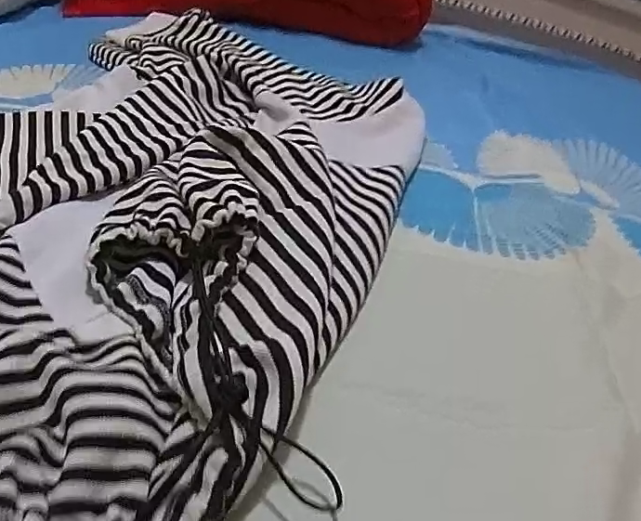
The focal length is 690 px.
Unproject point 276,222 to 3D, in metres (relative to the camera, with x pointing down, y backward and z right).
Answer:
(-0.028, -0.505, -0.032)

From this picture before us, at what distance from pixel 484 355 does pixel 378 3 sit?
74.1 centimetres

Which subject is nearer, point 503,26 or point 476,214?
point 476,214

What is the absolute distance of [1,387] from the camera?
13.55 inches

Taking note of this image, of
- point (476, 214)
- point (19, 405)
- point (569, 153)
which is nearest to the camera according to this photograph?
point (19, 405)

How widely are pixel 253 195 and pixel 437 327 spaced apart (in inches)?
6.38

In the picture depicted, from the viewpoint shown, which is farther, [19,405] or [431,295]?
[431,295]

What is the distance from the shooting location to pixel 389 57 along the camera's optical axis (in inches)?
41.06

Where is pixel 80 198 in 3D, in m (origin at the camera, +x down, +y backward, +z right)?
(-0.055, -0.542, -0.192)

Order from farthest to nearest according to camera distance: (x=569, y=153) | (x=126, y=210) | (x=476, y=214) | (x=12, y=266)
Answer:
(x=569, y=153), (x=476, y=214), (x=126, y=210), (x=12, y=266)

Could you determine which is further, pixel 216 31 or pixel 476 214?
pixel 216 31

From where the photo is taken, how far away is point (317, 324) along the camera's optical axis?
0.431m

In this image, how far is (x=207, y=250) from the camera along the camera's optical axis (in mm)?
466

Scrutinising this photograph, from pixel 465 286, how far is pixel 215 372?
235mm

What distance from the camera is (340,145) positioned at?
663mm

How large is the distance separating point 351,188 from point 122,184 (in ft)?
0.631

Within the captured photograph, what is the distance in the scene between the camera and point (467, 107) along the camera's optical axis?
906 mm

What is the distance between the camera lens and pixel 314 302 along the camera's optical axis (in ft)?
1.465

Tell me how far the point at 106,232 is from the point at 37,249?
0.052 metres

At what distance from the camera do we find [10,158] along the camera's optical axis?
55.9 cm

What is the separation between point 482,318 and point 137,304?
0.799 ft

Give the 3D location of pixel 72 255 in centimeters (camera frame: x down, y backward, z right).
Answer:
(-0.7, -47.1, -17.4)

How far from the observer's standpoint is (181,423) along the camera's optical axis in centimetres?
34.5
